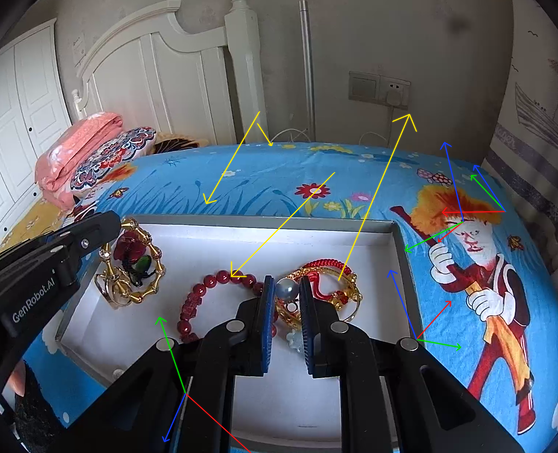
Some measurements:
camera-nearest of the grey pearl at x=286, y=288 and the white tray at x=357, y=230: the grey pearl
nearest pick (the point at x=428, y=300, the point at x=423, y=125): the point at x=428, y=300
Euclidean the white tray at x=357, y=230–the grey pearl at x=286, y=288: 9.6 cm
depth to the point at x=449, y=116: 44.6 cm
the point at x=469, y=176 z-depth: 27.8 cm
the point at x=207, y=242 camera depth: 20.7 cm
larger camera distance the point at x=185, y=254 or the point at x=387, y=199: the point at x=387, y=199
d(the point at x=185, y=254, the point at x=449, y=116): 70.8 cm
